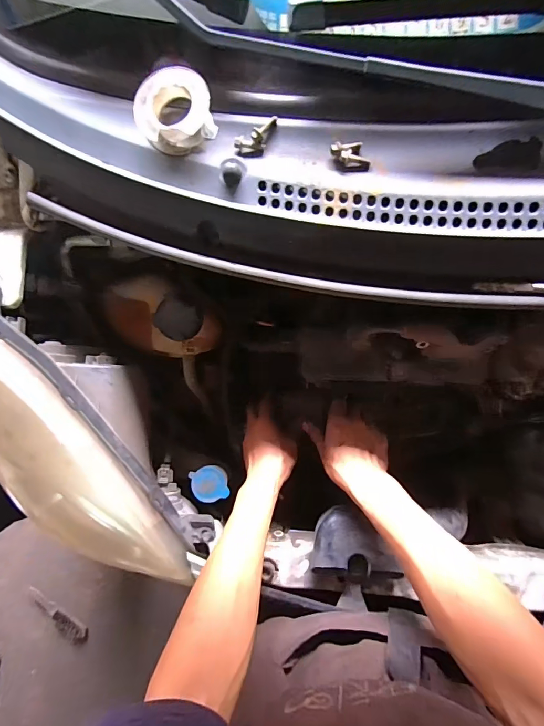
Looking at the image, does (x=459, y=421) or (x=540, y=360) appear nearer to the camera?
(x=540, y=360)

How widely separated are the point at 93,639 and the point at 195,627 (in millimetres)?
1461

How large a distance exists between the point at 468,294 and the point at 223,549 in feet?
1.147

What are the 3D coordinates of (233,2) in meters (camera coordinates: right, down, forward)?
(-0.031, -0.290, 0.321)

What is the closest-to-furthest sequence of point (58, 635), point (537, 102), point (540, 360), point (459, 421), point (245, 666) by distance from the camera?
point (537, 102) < point (245, 666) < point (540, 360) < point (459, 421) < point (58, 635)

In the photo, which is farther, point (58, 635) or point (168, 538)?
point (58, 635)

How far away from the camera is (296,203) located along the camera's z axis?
35.3 cm

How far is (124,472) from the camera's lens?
0.471m

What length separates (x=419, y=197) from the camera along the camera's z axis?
0.340m

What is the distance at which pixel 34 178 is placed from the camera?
432mm

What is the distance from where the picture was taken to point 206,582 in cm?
39.4

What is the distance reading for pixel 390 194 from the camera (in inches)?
13.47

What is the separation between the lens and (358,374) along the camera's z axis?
497 millimetres

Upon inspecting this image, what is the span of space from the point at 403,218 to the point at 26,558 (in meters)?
1.747

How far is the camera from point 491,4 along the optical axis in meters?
0.300

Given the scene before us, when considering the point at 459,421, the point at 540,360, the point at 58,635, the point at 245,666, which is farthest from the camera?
the point at 58,635

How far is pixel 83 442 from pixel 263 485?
216mm

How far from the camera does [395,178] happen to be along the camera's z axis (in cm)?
34.6

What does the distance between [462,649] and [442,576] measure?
52 millimetres

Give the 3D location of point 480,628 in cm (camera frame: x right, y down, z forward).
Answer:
(16.4, 20.8, 31.3)

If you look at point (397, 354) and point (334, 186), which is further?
point (397, 354)

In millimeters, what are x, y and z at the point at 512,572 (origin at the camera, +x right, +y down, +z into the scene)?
(306, 267, 507)

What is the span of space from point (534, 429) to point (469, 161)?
40.2 cm
